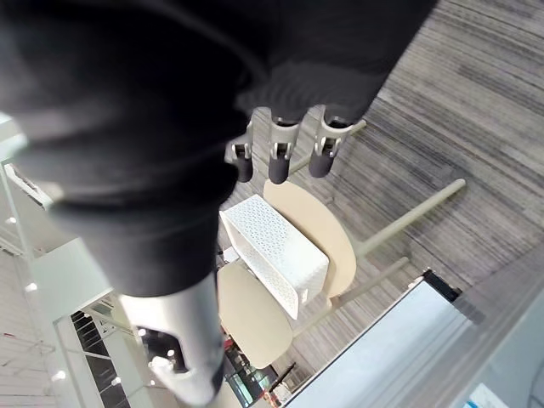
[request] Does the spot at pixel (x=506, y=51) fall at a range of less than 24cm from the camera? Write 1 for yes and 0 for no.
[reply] 0
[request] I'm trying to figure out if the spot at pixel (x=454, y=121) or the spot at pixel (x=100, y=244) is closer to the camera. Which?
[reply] the spot at pixel (x=100, y=244)
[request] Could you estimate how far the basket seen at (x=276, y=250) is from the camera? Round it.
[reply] 77cm
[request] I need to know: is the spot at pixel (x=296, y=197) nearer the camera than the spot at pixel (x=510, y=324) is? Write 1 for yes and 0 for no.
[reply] 0
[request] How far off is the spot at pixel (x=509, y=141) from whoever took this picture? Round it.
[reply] 62cm
